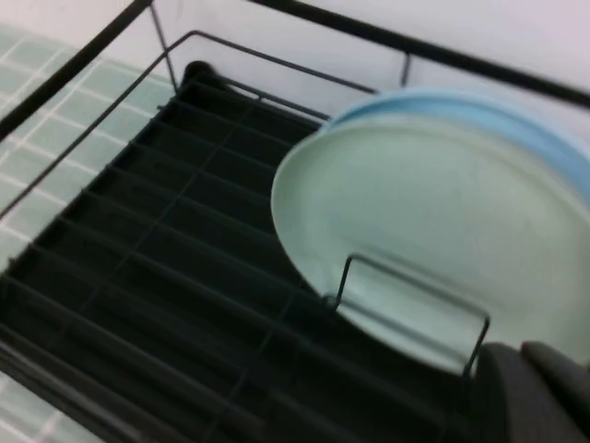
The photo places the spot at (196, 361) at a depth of 385 millimetres.
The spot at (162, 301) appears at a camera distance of 412 millimetres.
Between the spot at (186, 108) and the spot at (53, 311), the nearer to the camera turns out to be the spot at (53, 311).
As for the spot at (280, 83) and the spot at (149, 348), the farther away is the spot at (280, 83).
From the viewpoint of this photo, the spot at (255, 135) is 500 millimetres away.
